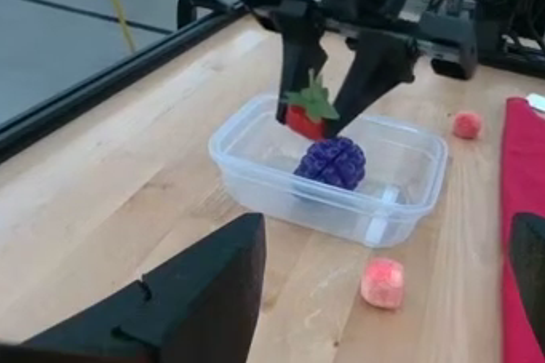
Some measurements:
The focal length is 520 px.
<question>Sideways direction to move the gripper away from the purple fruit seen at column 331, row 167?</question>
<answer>right</answer>
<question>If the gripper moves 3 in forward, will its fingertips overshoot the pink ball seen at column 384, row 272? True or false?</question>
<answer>false</answer>
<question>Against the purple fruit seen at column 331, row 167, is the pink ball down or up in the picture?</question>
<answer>down</answer>
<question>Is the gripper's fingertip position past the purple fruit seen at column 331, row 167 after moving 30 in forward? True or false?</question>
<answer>true</answer>
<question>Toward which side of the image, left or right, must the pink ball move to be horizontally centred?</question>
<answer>left</answer>
